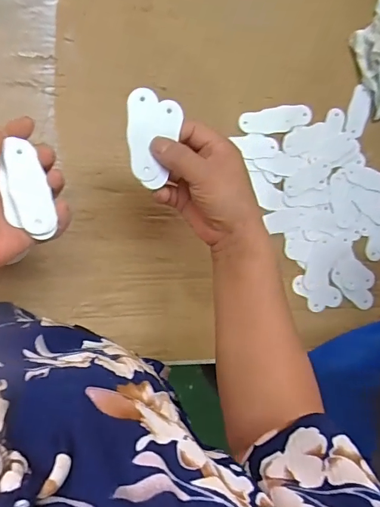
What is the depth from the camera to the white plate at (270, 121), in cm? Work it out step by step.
Edges: (239, 128), (312, 113)
True size across the line of sight ≈ 9.9 cm
Size in the image = sqrt((312 - 239)^2 + (128 - 113)^2) = 75 px
Focal length ≈ 430 px
Distance from the camera = focal length * true size / size in the image = 430 * 9.9 / 75 = 56.8 cm
